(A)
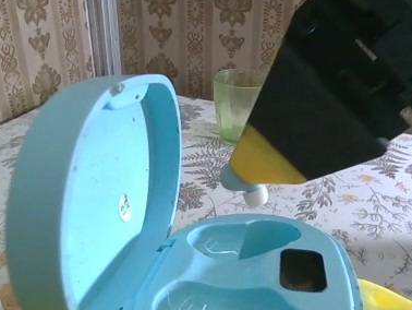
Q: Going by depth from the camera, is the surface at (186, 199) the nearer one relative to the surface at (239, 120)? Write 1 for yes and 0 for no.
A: 1
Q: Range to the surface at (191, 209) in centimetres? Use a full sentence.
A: From the look of it, the surface at (191, 209) is 47 centimeters from the camera.
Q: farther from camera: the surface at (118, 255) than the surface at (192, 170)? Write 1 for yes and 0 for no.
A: 0
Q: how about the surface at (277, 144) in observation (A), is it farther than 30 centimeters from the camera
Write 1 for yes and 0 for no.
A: 0
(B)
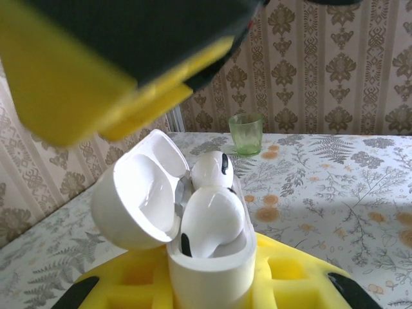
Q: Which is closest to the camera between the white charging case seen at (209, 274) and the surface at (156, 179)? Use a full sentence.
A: Measured from the camera, the closer of the white charging case seen at (209, 274) and the surface at (156, 179) is the white charging case seen at (209, 274).
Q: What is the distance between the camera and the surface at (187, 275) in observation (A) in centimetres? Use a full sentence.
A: Along the camera's viewing axis, the surface at (187, 275) in observation (A) is 8 centimeters out.
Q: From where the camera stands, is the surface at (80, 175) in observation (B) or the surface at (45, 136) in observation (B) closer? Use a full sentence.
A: Of the surface at (80, 175) in observation (B) and the surface at (45, 136) in observation (B), the camera is closer to the surface at (45, 136) in observation (B).
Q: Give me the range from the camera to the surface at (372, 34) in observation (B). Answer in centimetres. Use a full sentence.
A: The range from the camera to the surface at (372, 34) in observation (B) is 57 centimeters.
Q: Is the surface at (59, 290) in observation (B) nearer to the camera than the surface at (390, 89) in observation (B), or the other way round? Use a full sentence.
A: Comparing the surface at (390, 89) in observation (B) with the surface at (59, 290) in observation (B), the nearer to the camera is the surface at (59, 290) in observation (B).
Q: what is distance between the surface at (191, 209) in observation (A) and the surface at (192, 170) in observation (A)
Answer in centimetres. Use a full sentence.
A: The direct distance between the surface at (191, 209) in observation (A) and the surface at (192, 170) in observation (A) works out to 8 centimeters.
